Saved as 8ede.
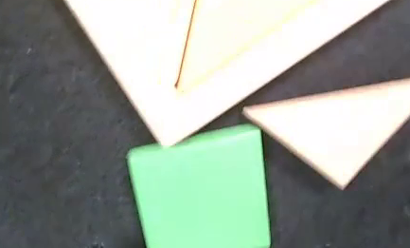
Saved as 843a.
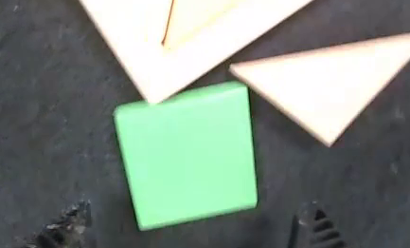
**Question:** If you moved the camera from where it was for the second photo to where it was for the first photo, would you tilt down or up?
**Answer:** up

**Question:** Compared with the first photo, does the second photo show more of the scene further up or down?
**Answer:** down

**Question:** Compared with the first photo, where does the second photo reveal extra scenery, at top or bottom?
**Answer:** bottom

